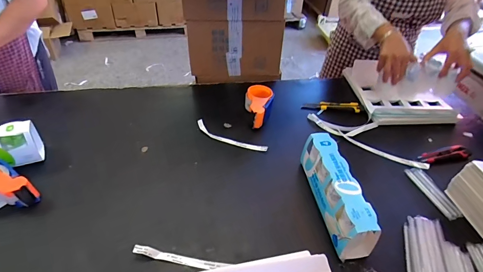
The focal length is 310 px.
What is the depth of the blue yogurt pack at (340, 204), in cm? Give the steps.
Edges: (316, 132), (365, 256)
True size ≈ 29.3 cm
Size in pixels = √((365 − 316)² + (256 − 132)²) = 133 px
Distance = focal length × true size ÷ size in pixels = 310 × 29.3 ÷ 133 = 68.3 cm
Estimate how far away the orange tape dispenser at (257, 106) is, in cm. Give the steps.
Edges: (267, 86), (252, 128)
True size ≈ 13.6 cm
Size in pixels = √((267 − 252)² + (128 − 86)²) = 45 px
Distance = focal length × true size ÷ size in pixels = 310 × 13.6 ÷ 45 = 93.7 cm
